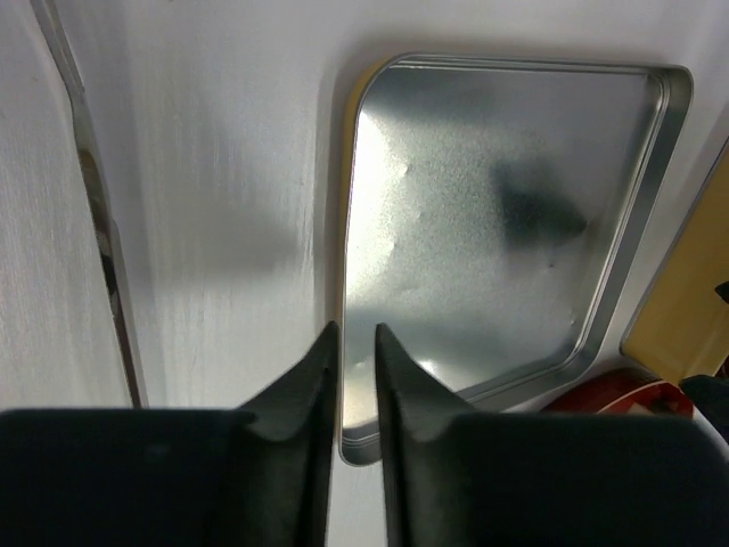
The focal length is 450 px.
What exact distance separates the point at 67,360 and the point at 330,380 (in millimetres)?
96

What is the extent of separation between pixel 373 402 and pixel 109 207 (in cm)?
14.8

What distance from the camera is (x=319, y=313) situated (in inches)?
7.11

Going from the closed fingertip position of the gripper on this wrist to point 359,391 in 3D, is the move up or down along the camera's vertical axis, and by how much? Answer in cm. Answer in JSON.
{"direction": "down", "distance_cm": 3.7}

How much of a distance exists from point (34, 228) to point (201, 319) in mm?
56

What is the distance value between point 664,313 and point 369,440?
0.717ft

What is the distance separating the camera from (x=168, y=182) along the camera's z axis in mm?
131

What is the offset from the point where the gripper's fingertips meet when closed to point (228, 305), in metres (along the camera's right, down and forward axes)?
(-0.045, -0.008, 0.010)

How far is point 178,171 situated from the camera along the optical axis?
131 millimetres

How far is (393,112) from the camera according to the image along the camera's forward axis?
0.511 feet

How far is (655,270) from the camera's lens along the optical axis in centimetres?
30.3

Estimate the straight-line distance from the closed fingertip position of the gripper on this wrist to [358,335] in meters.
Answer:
0.05

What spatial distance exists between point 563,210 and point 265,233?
0.507 ft

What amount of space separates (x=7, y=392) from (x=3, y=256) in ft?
0.15

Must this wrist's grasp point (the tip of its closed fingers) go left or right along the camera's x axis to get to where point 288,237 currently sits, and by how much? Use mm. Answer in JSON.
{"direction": "left", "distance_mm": 24}

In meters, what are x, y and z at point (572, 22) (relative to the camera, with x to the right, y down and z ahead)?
(0.081, -0.100, 0.174)

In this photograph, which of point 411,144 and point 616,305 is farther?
point 616,305

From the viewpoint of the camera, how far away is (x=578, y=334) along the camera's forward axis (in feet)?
0.96

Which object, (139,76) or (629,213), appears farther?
(629,213)

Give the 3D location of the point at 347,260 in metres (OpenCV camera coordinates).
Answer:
(-0.007, -0.006, 0.175)

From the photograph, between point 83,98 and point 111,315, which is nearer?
point 83,98

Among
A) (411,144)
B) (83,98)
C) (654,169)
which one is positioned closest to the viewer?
(83,98)

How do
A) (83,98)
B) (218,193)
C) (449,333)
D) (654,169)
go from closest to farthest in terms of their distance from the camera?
1. (83,98)
2. (218,193)
3. (449,333)
4. (654,169)

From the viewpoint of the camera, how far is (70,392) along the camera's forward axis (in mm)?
145

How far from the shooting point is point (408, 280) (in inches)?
7.75

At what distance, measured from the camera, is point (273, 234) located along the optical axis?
6.10 inches

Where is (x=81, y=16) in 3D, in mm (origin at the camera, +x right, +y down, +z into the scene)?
(-68, -62, 105)
